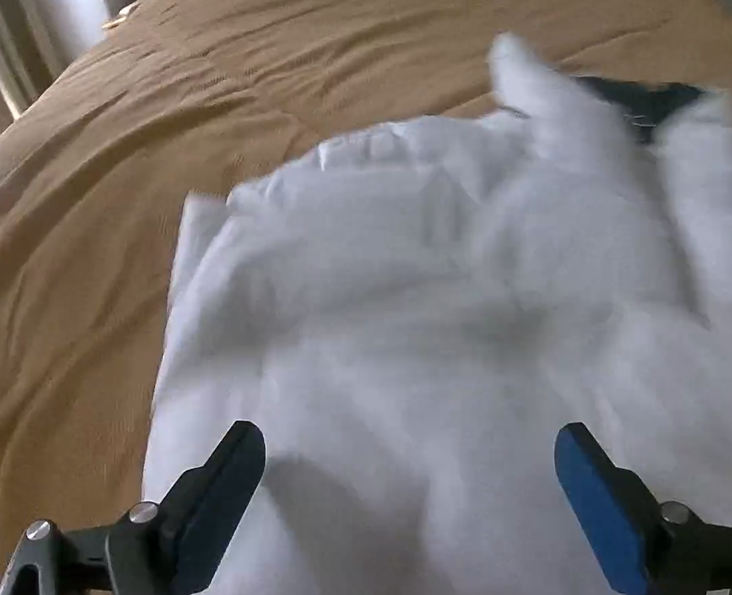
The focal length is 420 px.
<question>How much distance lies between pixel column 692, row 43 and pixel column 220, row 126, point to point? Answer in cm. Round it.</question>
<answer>64 cm.</answer>
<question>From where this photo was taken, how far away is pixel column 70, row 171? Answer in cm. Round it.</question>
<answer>27 cm.</answer>
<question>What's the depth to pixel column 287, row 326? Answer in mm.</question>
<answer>147 mm.</answer>
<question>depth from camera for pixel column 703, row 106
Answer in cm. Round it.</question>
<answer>20 cm.</answer>
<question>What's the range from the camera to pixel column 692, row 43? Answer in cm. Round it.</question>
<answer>38 cm.</answer>
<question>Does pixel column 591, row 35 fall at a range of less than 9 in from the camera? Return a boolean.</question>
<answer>False</answer>
